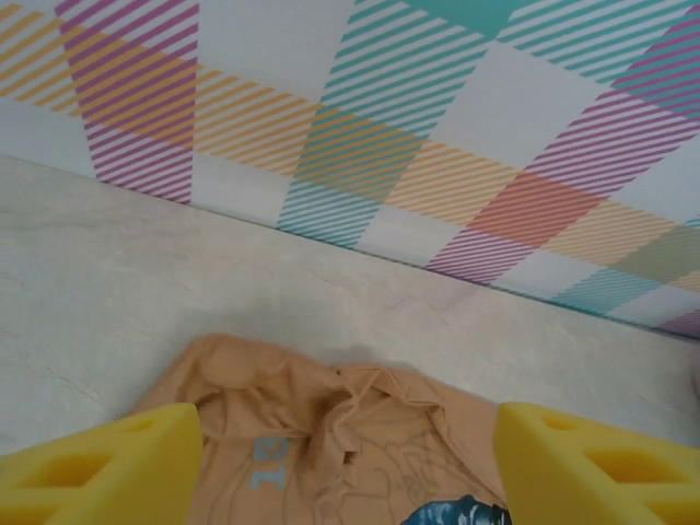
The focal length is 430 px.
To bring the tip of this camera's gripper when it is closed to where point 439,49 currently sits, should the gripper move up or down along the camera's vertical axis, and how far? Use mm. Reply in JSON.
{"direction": "up", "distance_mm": 169}

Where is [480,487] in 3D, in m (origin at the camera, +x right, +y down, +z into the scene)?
(0.125, 0.204, 0.388)

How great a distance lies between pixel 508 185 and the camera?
0.366 meters

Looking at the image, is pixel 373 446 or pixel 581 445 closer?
pixel 581 445

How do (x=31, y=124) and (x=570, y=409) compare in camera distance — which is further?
(x=570, y=409)

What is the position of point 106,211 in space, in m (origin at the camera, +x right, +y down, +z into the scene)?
(-0.219, -0.048, 0.394)

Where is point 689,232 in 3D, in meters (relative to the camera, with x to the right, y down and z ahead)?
(0.327, -0.030, 0.401)

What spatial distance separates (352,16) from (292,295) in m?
0.247

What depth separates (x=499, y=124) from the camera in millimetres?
312

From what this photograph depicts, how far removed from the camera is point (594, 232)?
41.3cm

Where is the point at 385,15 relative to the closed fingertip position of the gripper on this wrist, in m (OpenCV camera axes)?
(0.024, -0.182, 0.159)

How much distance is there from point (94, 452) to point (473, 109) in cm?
30.3

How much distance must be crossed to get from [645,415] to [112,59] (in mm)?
629

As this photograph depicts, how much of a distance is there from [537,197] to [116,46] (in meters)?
0.346

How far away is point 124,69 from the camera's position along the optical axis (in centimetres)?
29.8

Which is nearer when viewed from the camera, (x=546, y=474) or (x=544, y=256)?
(x=546, y=474)

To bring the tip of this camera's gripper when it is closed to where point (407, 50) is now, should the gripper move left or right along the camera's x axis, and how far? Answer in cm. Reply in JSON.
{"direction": "right", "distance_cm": 3.9}

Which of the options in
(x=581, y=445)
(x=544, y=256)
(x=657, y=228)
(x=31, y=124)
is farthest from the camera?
(x=544, y=256)

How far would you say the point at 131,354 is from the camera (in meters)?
0.346

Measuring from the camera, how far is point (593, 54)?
10.24 inches

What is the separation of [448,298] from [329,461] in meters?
0.216

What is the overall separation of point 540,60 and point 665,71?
78 mm

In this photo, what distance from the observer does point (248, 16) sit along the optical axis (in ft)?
0.850

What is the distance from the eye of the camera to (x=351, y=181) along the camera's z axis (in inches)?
14.89

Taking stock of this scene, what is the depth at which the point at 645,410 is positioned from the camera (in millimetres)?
492

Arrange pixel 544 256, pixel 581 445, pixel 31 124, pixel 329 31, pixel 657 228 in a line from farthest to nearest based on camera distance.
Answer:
pixel 544 256 > pixel 657 228 > pixel 31 124 > pixel 329 31 > pixel 581 445

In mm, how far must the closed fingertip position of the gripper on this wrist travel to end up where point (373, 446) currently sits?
310
